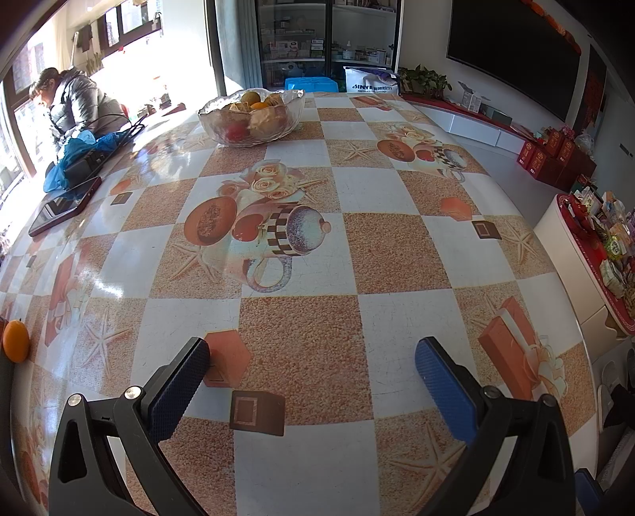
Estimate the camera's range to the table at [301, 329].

0.119 meters

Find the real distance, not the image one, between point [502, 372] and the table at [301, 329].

0.119 meters

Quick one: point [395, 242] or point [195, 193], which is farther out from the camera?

Point [195, 193]

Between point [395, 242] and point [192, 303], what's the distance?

0.131 meters

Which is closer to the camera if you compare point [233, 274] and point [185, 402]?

Point [185, 402]

